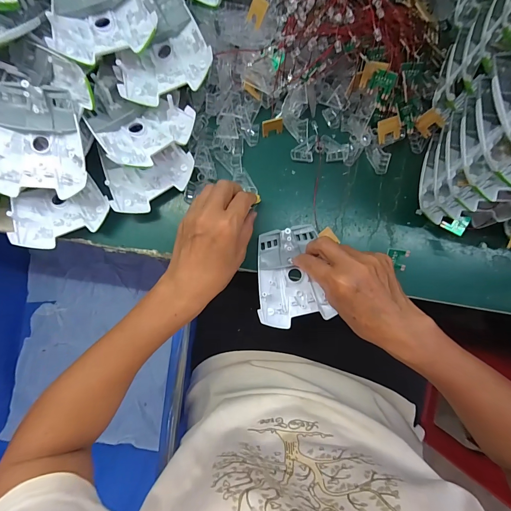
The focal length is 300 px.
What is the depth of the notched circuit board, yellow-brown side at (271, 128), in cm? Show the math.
Endpoints: (261, 128), (283, 128)
Actual size ≈ 2.6 cm
Size in the image = 283 − 261 = 22 px
Depth = focal length × actual size / size in the image = 300 × 2.6 / 22 = 35.5 cm
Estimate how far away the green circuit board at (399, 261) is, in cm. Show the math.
Endpoints: (387, 254), (409, 254)
Actual size ≈ 2.5 cm
Size in the image = 409 − 387 = 22 px
Depth = focal length × actual size / size in the image = 300 × 2.5 / 22 = 34.1 cm
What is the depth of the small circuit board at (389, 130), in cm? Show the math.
Endpoints: (392, 116), (392, 142)
Actual size ≈ 3.0 cm
Size in the image = 142 − 116 = 26 px
Depth = focal length × actual size / size in the image = 300 × 3.0 / 26 = 34.6 cm
